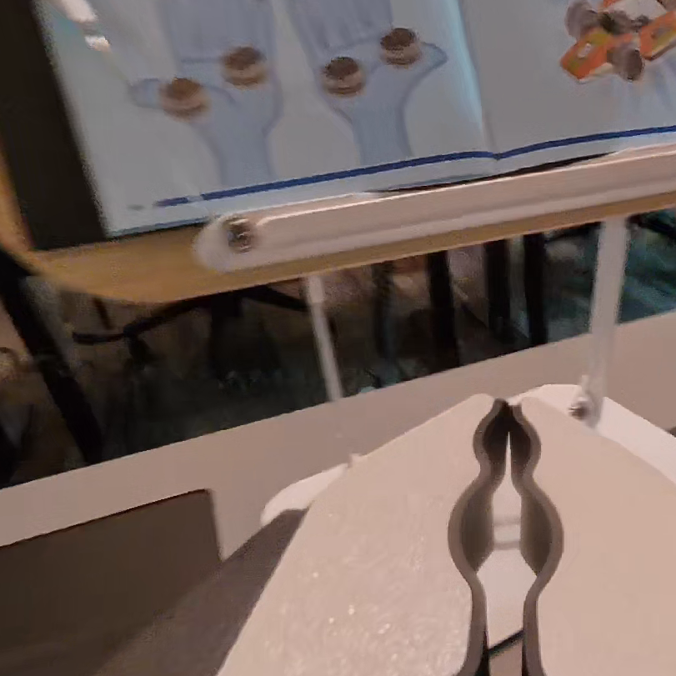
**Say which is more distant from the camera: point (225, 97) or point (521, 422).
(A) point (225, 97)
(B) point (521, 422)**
(A)

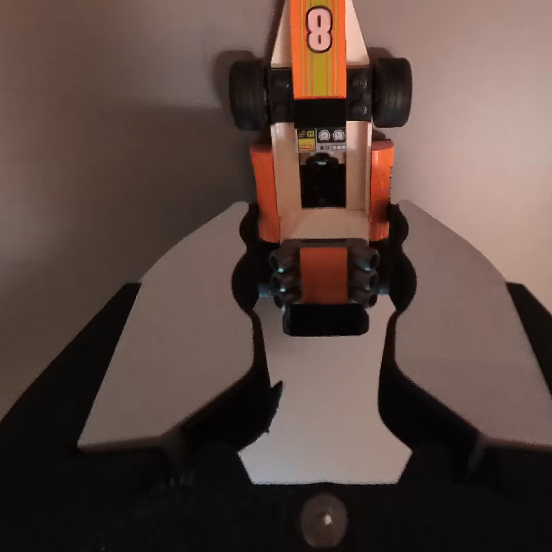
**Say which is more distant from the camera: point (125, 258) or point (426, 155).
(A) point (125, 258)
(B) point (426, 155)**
(A)

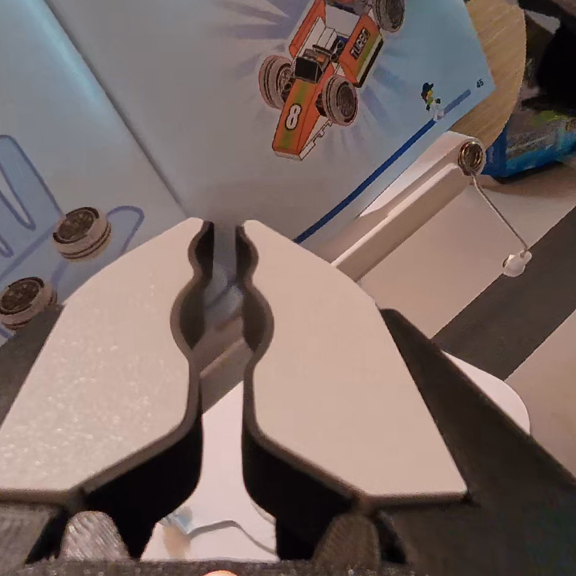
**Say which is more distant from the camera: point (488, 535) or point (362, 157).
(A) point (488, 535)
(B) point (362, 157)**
(B)

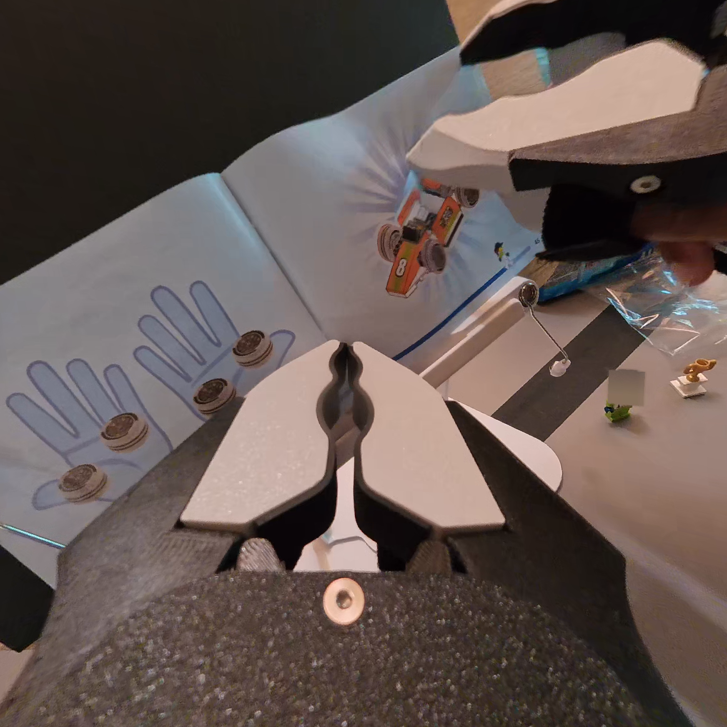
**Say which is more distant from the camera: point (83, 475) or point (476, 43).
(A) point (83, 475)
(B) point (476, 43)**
(B)

